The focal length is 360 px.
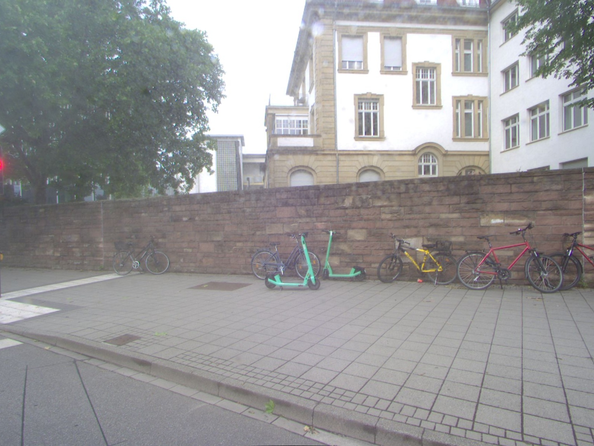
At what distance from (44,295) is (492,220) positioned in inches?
394

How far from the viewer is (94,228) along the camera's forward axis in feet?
40.3

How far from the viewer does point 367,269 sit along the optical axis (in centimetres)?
866

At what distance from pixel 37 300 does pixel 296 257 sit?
5.77 metres

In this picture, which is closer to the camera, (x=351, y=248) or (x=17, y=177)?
(x=351, y=248)

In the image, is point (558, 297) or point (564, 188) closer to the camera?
point (558, 297)

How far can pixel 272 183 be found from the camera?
24.0m

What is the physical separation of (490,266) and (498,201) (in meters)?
1.42

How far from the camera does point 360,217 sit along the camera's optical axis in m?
8.71

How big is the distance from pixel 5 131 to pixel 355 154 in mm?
19311

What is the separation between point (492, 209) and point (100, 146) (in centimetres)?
1956

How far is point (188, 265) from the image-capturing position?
35.1 feet

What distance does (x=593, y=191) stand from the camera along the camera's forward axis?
277 inches

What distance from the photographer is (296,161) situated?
78.7 ft

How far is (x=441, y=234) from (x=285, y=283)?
357 centimetres

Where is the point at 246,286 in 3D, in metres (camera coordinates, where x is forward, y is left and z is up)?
(8.14, 1.14, -1.38)

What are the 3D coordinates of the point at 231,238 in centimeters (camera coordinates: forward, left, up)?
(1011, 184, -41)

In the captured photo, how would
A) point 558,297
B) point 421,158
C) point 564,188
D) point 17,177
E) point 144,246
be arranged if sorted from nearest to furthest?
point 558,297
point 564,188
point 144,246
point 17,177
point 421,158

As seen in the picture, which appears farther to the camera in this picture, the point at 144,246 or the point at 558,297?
the point at 144,246

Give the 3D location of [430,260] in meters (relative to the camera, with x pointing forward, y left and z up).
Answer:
(7.91, -2.89, -0.79)

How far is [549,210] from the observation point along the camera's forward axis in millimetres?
7311

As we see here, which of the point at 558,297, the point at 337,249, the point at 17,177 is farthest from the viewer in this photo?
the point at 17,177

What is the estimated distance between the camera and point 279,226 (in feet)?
31.4
